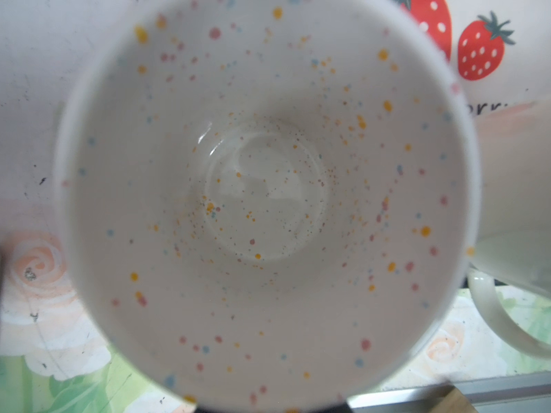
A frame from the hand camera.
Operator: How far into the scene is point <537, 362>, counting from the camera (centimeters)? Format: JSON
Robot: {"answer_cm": 18.1}
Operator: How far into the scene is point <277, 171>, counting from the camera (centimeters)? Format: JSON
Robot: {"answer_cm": 13.6}
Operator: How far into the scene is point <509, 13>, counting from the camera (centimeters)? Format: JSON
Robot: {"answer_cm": 14.8}
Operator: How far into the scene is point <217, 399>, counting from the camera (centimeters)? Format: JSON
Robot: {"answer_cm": 5.5}
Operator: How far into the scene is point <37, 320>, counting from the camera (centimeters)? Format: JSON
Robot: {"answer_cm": 14.3}
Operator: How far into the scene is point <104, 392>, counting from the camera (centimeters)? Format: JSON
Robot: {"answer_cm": 15.5}
